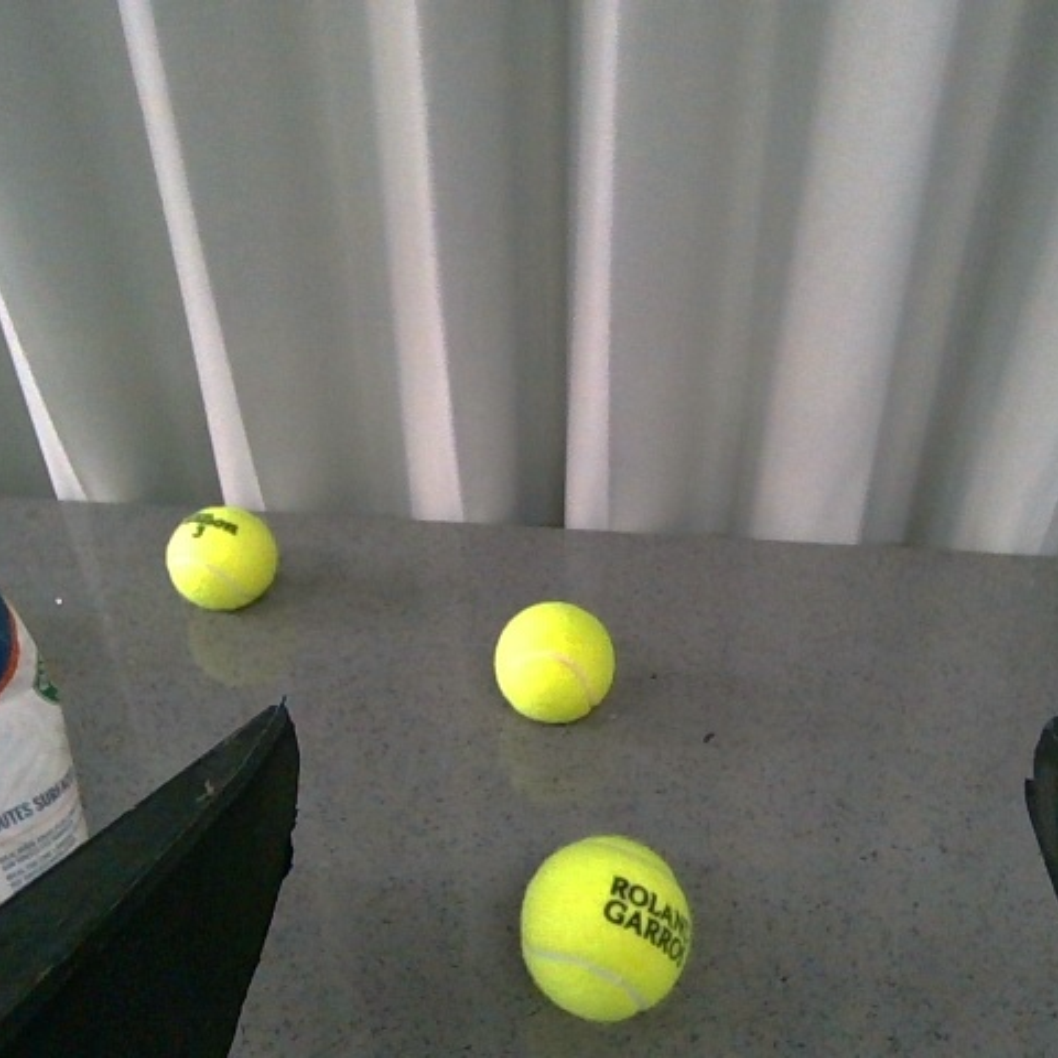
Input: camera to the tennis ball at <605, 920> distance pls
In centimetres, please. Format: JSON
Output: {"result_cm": 33.0}
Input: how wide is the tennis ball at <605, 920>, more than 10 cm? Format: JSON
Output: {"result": false}
